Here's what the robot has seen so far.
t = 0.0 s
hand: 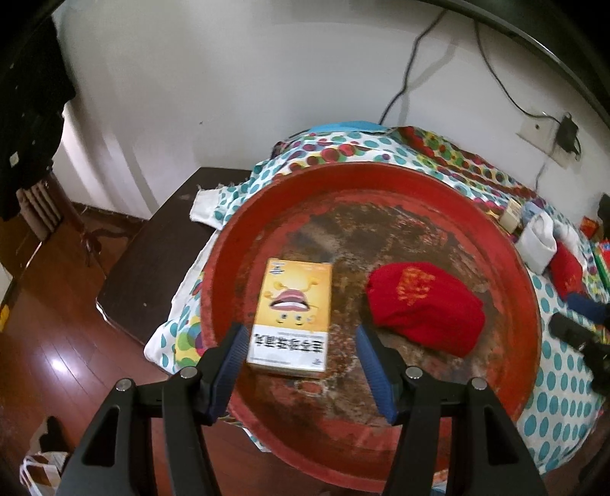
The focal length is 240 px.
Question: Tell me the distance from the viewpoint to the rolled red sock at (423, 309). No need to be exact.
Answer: 15 cm

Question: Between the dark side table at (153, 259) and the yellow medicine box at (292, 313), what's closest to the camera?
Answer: The yellow medicine box

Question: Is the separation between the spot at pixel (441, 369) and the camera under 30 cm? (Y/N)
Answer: Y

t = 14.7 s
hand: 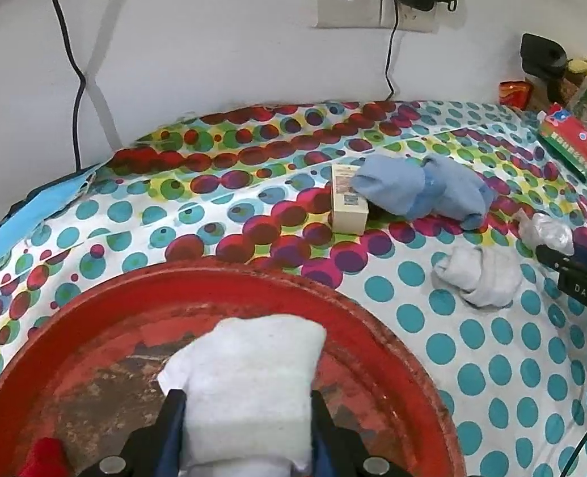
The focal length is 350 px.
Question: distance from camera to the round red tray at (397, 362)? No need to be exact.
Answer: 19 cm

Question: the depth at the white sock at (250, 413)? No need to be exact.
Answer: 9 cm

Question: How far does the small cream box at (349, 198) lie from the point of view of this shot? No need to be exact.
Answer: 29 cm

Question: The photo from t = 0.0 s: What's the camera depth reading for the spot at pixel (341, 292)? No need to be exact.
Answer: 20 cm

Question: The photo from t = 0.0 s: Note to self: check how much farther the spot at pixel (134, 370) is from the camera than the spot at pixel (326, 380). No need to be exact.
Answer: 58 cm

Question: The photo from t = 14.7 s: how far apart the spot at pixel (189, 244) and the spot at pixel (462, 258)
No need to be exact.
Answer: 22 cm

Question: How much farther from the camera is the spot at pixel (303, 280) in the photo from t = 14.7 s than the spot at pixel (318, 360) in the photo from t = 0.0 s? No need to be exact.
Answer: 9 cm

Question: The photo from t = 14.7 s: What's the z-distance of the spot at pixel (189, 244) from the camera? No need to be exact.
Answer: 29 cm

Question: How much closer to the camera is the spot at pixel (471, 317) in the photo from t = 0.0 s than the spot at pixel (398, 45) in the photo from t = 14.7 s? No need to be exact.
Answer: 25 cm

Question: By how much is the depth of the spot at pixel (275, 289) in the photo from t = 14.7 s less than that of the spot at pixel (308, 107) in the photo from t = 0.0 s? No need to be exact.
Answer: 18 cm

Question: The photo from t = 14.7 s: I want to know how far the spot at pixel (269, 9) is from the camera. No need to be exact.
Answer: 31 cm

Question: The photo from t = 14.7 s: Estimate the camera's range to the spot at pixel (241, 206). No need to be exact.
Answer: 32 cm

